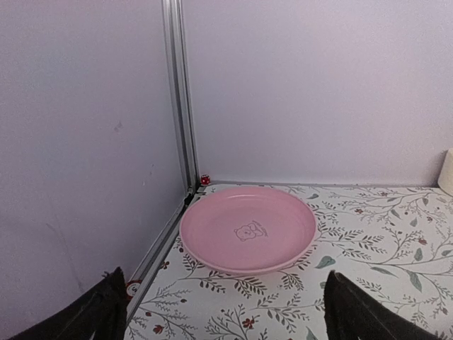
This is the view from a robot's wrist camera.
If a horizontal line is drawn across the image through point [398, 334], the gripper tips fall above it.
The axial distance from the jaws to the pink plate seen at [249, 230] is 0.22 m.
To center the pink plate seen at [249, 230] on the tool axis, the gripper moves 0.04 m right and 0.15 m down.
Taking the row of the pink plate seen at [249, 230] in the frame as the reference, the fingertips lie below it.
